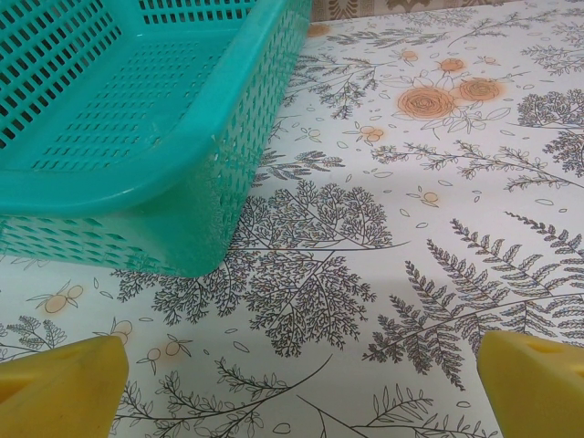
Input: Give the depth of the teal basket @ (138, 119) relative to the camera.
Output: Seen from the camera, the teal basket @ (138, 119) lies at a depth of 293 mm.
Input: Estimate how far from the lens the point at (415, 299) is.
Output: The camera sees the point at (415, 299) at a depth of 167 mm.
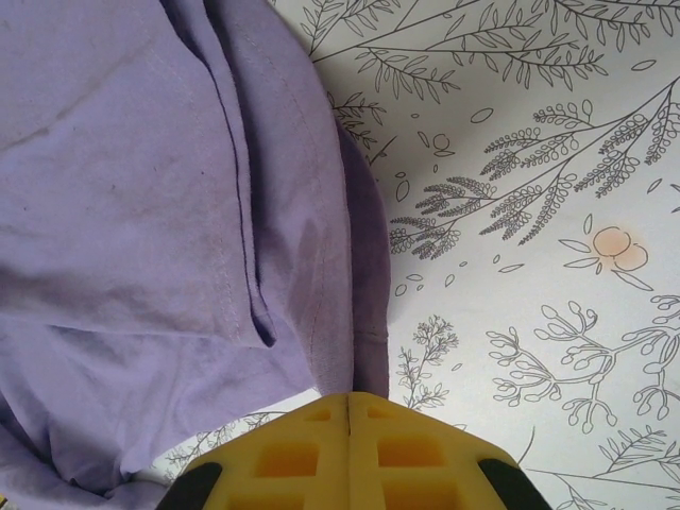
Input: Give the depth of the purple cloth @ (160, 213) relative to the camera.
Output: Seen from the camera, the purple cloth @ (160, 213) lies at a depth of 212 mm.
Input: Estimate how far from the lens the point at (78, 210) is.
Output: The camera sees the point at (78, 210) at a depth of 238 mm.
